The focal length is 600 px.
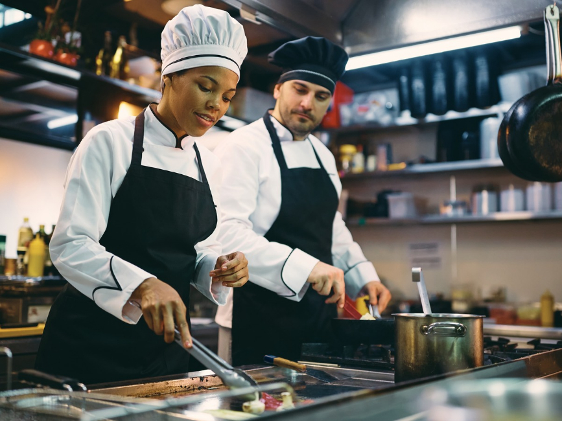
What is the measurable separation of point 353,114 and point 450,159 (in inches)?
33.3

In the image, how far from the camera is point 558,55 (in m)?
2.07

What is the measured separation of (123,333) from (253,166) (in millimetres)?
819

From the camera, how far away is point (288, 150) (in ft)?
7.38

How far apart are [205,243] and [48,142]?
7.53ft

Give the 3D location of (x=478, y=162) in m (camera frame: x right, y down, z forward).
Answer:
(1.35, -0.33, 4.10)

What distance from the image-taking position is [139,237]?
148 centimetres

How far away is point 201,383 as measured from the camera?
1273mm

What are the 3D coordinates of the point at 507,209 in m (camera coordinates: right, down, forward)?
(1.52, -0.01, 4.04)

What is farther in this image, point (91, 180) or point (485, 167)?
point (485, 167)

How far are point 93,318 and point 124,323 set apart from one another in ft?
0.24

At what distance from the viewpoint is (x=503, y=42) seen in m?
4.01

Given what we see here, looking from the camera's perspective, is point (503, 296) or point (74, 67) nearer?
point (74, 67)

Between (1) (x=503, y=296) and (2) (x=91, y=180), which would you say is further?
(1) (x=503, y=296)

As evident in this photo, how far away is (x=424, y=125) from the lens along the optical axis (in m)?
4.62

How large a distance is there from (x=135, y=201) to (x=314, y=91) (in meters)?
0.95

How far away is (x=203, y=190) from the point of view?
166 cm

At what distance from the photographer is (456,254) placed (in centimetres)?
450

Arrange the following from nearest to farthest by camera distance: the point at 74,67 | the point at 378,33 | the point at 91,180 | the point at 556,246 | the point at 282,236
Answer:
the point at 91,180 < the point at 282,236 < the point at 378,33 < the point at 74,67 < the point at 556,246

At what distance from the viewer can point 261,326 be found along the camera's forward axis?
78.4 inches

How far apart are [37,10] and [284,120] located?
207 centimetres

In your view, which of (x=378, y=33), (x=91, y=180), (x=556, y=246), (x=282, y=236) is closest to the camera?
(x=91, y=180)

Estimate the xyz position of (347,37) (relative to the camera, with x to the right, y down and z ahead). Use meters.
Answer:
(0.29, -0.74, 2.58)
